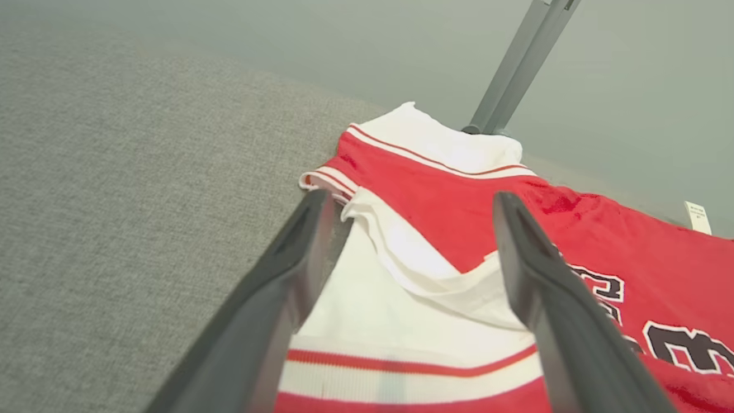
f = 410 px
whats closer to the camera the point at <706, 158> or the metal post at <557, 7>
metal post at <557, 7>
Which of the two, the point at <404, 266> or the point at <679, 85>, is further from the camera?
point at <679, 85>
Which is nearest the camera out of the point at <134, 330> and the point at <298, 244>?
point at <298, 244>
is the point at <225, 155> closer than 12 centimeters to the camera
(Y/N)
N
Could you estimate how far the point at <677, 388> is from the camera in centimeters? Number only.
19.8
